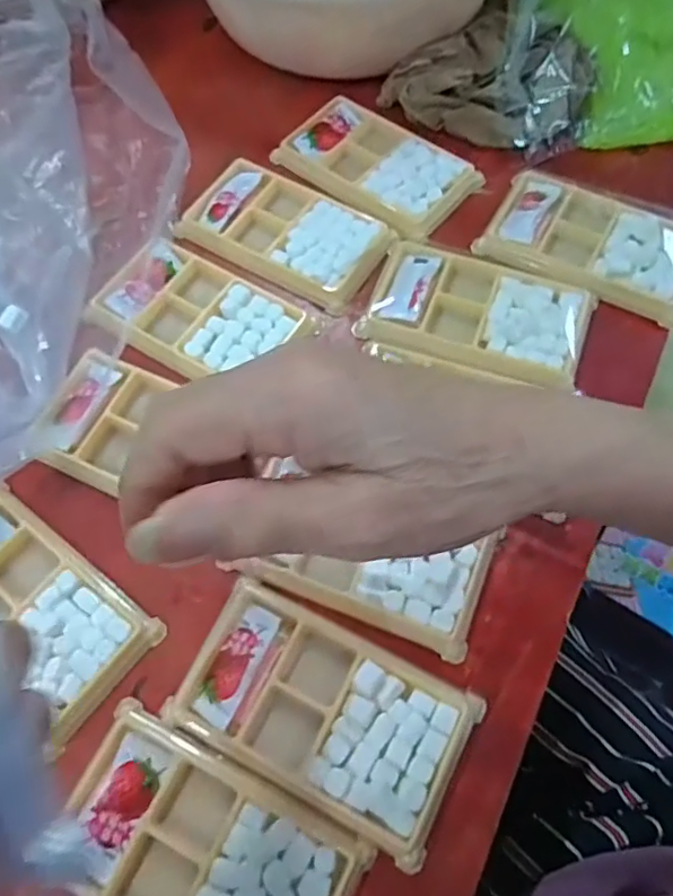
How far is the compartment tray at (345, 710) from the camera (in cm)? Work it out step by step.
Endpoints: (194, 661), (446, 790)
Physical size: about 13.5 cm
Apparent size = sqrt((446 - 194)^2 + (790 - 661)^2) = 283 px
Focal length: about 660 px
Distance from the camera = focal length * physical size / apparent size = 660 * 13.5 / 283 = 31.5 cm
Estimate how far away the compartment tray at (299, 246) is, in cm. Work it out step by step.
Endpoints: (202, 192), (369, 276)
Physical size: about 12.8 cm
Apparent size = sqrt((369 - 202)^2 + (276 - 192)^2) = 187 px
Distance from the camera = focal length * physical size / apparent size = 660 * 12.8 / 187 = 45.2 cm
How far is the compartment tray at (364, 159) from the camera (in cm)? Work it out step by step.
Endpoints: (301, 124), (454, 210)
Physical size: about 12.7 cm
Apparent size = sqrt((454 - 301)^2 + (210 - 124)^2) = 176 px
Distance from the camera = focal length * physical size / apparent size = 660 * 12.7 / 176 = 47.6 cm
